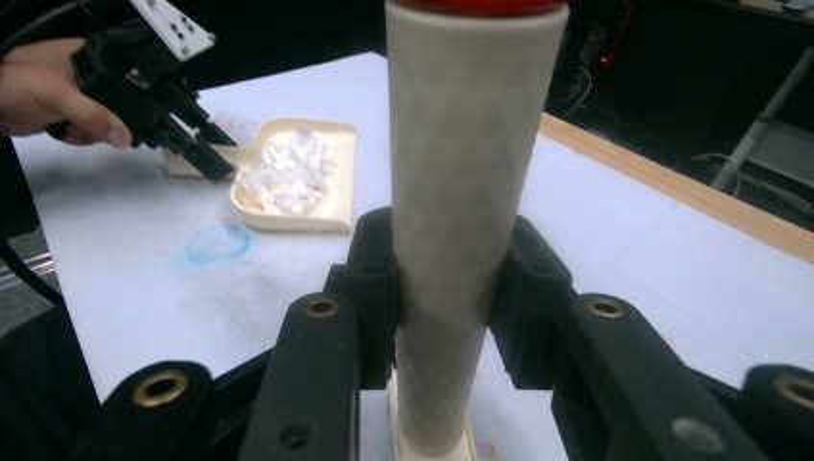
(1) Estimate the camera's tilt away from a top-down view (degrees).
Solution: 49
